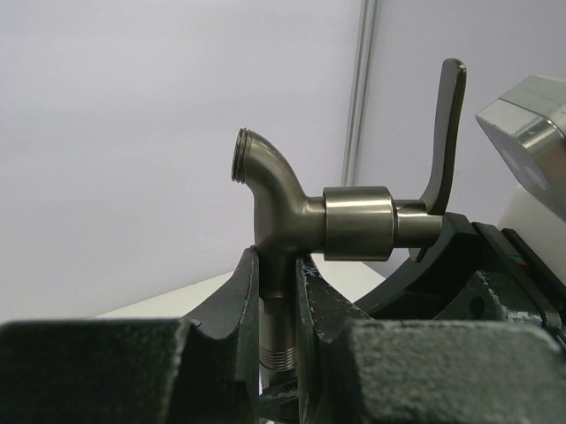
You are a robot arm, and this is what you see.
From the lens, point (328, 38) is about 73.7 cm away.
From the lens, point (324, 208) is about 13.0 cm away.
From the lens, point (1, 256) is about 55.8 cm away.
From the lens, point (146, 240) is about 68.7 cm away.
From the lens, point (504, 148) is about 12.4 cm away.
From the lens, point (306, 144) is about 81.8 cm away.
